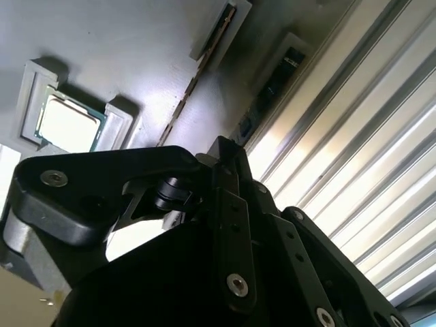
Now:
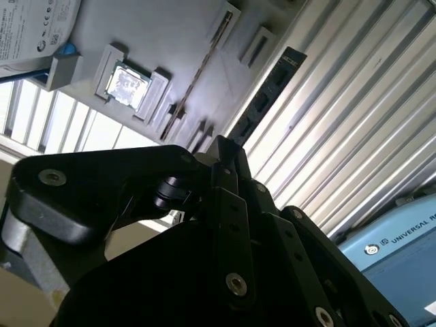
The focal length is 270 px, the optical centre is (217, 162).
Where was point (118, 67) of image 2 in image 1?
[50, 98]
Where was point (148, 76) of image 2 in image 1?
[101, 111]
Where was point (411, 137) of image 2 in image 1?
out of view
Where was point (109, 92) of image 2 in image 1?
[41, 134]
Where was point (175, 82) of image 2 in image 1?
[145, 119]
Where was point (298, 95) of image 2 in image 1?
[337, 137]
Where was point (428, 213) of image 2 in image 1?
out of view
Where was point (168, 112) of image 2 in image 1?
hidden
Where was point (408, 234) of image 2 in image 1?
out of view
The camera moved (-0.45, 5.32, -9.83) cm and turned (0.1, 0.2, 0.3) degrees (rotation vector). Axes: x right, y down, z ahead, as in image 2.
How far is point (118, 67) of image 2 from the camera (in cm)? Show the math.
Same point in image 1: (50, 98)
Lens distortion: small
With the camera's turn undone = (50, 98) rotated by (-0.1, -0.2, -0.3) degrees = (48, 99)
Disparity in x = 48 - 118 = -70 px
Pixels from centre = 48 - 217 = -169 px
Depth = (focal length × move right - pixels from centre × move ahead) / disparity = (270 × (-0.45) - (-169) × (-9.83)) / (-70) = (-121.5 - 1661.27) / (-70) = -1782.77 / (-70) = 25.5 cm
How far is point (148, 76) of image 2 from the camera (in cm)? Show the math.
Same point in image 1: (101, 111)
Lens distortion: small
With the camera's turn undone = (101, 111) rotated by (-0.1, -0.2, -0.3) degrees = (100, 112)
Disparity in x = 100 - 148 = -48 px
Pixels from centre = 100 - 217 = -117 px
Depth = (focal length × move right - pixels from centre × move ahead) / disparity = (270 × (-0.45) - (-117) × (-9.83)) / (-48) = (-121.5 - 1150.11) / (-48) = -1271.61 / (-48) = 26.5 cm
